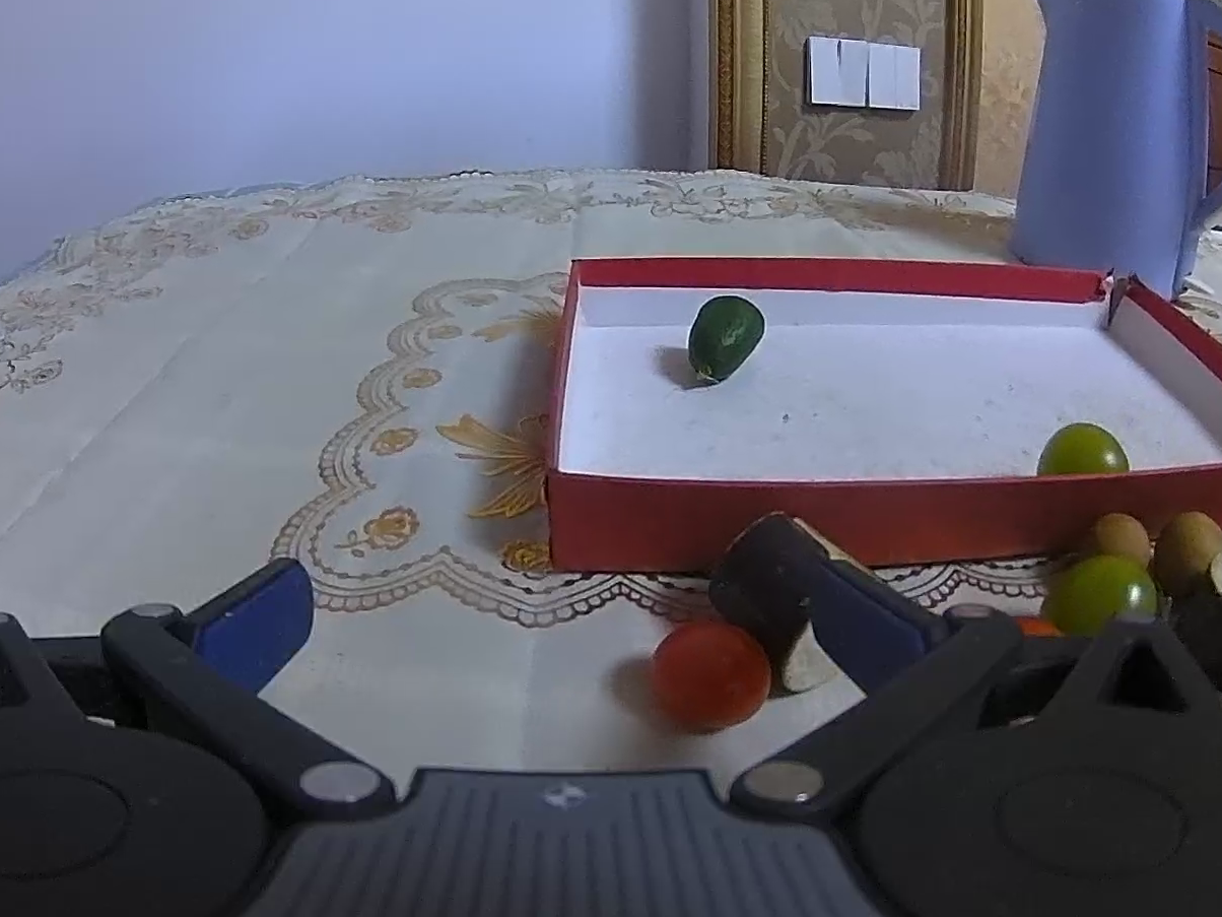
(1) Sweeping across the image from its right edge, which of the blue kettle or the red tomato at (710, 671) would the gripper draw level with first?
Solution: the blue kettle
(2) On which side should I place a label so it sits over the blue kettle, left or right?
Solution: right
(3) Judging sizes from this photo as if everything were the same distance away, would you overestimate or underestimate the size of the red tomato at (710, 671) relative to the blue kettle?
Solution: overestimate
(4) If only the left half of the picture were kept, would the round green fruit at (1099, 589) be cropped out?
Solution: yes
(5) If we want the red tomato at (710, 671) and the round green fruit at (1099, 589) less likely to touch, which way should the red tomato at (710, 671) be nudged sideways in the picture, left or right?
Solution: left
